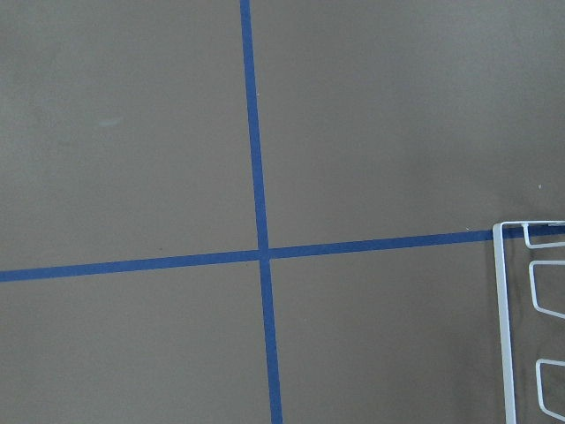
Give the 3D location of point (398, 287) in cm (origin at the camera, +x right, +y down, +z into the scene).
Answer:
(11.0, 7.0, 38.8)

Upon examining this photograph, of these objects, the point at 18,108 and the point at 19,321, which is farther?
the point at 18,108

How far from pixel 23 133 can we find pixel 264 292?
284 millimetres

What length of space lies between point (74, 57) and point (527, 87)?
46.1 cm

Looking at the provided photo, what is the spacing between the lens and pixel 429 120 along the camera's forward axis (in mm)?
410

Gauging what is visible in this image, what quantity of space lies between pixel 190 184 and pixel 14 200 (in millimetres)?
169

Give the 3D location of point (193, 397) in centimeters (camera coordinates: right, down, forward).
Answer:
(-8.1, 16.7, 37.4)

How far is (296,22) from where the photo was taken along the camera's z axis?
1.384 ft

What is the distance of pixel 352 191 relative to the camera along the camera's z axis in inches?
15.71

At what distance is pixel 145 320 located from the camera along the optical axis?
1.252 feet

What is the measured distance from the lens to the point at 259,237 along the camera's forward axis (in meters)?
0.393

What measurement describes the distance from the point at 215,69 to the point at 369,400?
351mm

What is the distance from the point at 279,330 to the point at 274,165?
0.157 metres

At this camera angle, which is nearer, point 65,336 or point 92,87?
point 65,336

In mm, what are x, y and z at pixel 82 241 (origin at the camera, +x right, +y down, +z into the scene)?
(-190, 26, 390)

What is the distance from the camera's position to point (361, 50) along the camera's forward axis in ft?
1.373

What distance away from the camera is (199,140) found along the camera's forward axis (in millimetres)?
404

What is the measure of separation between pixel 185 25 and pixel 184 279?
0.845 feet

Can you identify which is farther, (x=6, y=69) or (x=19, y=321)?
(x=6, y=69)

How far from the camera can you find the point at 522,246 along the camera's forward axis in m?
0.393

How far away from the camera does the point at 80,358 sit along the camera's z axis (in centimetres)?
37.7
